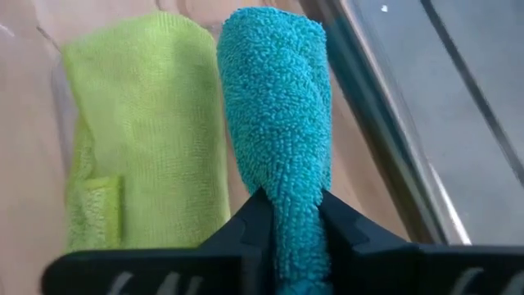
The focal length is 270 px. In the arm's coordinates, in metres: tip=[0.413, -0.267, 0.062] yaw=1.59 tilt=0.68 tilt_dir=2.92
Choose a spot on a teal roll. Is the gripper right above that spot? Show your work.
Teal roll: at (278, 123)
Where the gripper would land: (288, 193)
Error right in the image ≈ -0.011 m
Error up in the image ≈ 0.019 m
Image right, in the arm's axes = (cos(yaw), sin(yaw)) = (cos(1.59), sin(1.59)) = (-0.019, 1.000)
Image up, in the arm's axes = (-sin(yaw), cos(yaw)) = (-1.000, -0.019)
Move = error right × image right + error up × image up = -0.011 × (-0.019, 1.000) + 0.019 × (-1.000, -0.019) = (-0.019, -0.011) m
New position = tip + move = (0.413, -0.267) + (-0.019, -0.011) = (0.394, -0.278) m
Length of the move = √((-0.019)² + (-0.011)²) = 0.022 m
Lined up (within 0.02 m)? 0.022 ≥ 0.02, so no
